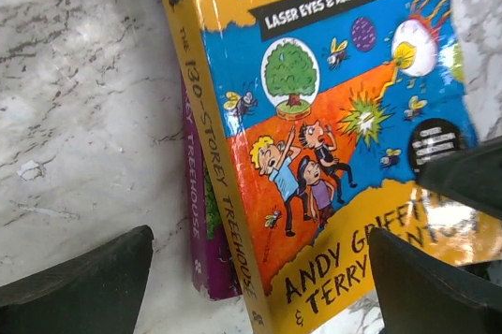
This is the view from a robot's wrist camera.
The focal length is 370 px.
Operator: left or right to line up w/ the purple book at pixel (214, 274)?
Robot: left
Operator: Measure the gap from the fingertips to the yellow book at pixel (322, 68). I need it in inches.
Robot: 2.9
